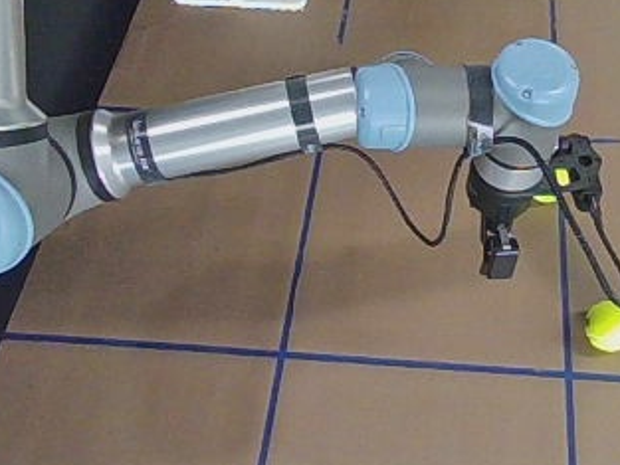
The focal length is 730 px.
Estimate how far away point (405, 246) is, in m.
1.117
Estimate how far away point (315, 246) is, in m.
1.118
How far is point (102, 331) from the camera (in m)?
1.040
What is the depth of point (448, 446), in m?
0.953
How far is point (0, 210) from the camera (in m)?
0.566
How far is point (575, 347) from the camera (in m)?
1.030
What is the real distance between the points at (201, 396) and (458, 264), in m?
0.404
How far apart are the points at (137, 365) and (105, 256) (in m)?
0.189
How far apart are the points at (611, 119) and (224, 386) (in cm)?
75.2
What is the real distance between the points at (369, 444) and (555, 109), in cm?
56.4
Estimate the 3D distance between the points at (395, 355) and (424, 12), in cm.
67.1
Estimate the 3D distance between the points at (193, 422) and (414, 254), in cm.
38.3
